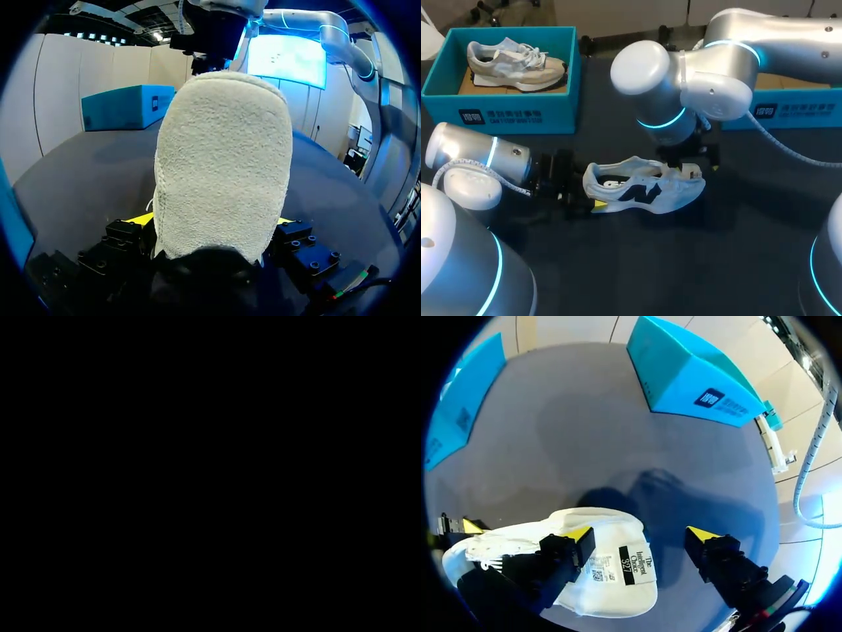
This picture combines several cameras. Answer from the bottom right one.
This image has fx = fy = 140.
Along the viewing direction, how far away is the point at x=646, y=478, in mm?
about 211 mm
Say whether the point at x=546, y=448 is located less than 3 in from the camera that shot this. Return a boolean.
false
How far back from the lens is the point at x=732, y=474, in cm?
about 29.7 cm
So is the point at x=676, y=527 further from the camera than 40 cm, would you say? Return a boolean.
false
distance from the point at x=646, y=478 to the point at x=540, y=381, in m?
about 0.303 m
